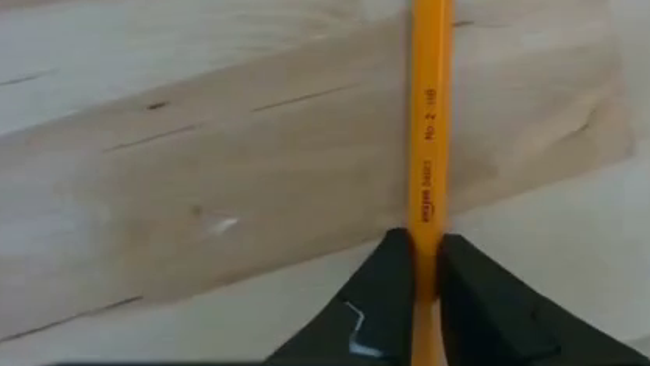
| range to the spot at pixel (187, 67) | 9.7 cm |
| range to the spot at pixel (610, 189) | 9.8 cm |
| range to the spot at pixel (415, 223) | 9.8 cm |
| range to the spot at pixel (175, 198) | 10.4 cm |
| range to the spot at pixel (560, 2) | 8.9 cm |
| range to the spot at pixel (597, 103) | 9.4 cm |
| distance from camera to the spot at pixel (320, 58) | 9.5 cm |
